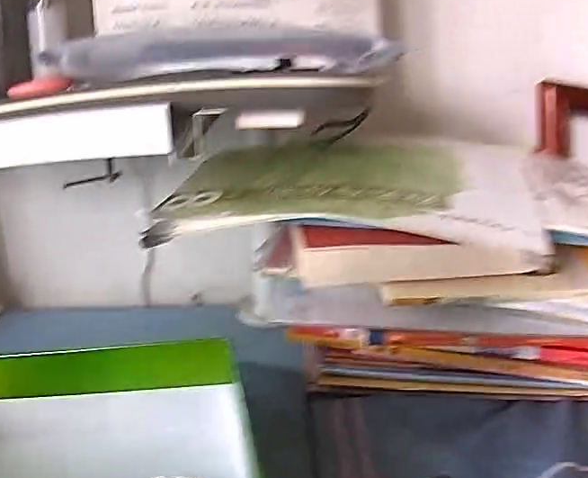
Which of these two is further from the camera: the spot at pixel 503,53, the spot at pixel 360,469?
spot at pixel 503,53
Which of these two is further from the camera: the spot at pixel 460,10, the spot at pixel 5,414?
spot at pixel 460,10
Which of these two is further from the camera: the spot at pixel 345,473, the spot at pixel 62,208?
spot at pixel 62,208
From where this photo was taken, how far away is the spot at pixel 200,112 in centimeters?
31.0
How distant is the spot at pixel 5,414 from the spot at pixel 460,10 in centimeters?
60.3
